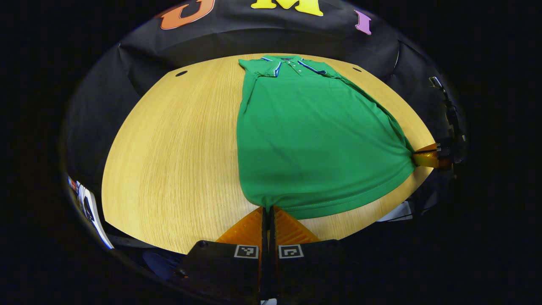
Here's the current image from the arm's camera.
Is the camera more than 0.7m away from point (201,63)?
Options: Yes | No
No
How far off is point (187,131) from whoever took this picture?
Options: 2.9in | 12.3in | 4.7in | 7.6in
7.6in
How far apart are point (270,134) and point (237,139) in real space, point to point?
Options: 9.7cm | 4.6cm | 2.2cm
4.6cm
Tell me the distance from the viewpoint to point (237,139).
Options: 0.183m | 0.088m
0.183m
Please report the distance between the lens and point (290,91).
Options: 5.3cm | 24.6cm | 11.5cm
24.6cm
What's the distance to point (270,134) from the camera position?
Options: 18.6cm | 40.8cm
18.6cm
